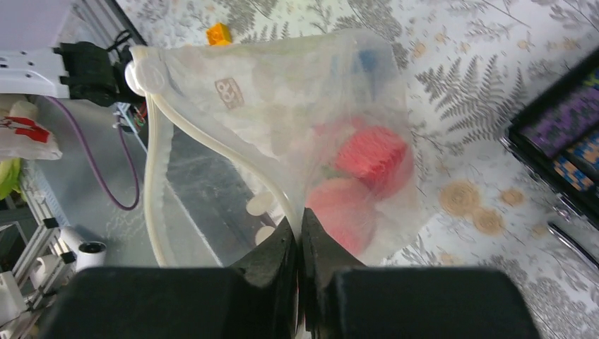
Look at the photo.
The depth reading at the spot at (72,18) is 27.2 inches.
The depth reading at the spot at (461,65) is 14.4 inches.
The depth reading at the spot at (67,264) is 29.0 inches.
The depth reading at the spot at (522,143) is 12.3 inches.
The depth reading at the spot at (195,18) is 21.2 inches.
